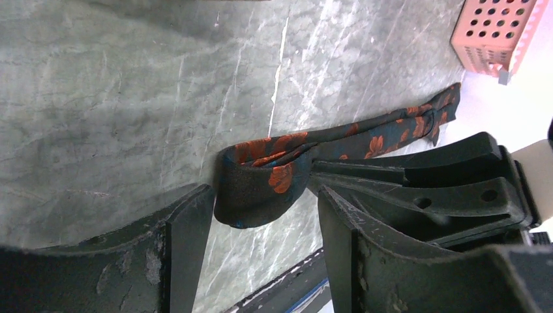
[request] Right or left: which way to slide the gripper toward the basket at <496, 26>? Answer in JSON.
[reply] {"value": "right"}
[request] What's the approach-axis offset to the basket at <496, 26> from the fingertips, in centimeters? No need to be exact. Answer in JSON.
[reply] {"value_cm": 30}
